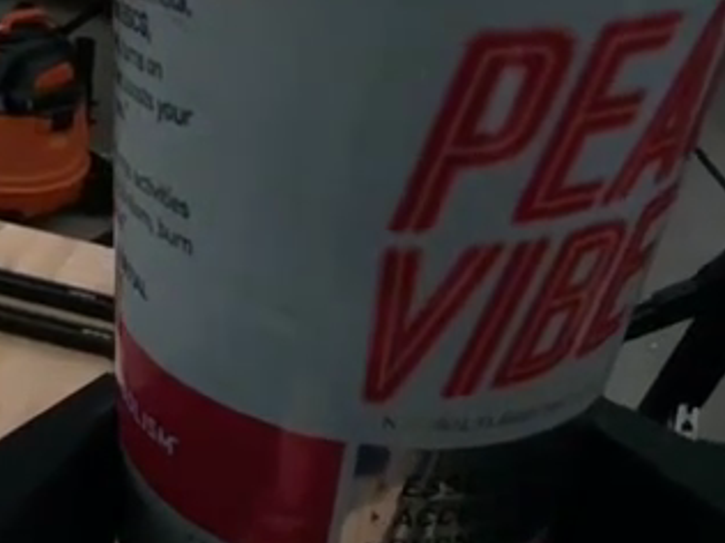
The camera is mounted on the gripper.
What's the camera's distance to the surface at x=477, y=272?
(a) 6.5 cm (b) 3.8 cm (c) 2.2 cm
a
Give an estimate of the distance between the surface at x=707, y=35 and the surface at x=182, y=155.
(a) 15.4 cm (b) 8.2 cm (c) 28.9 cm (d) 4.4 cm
d
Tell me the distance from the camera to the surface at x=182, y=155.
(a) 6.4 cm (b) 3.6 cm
a
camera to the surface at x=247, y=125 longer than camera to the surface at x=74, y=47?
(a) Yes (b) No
b
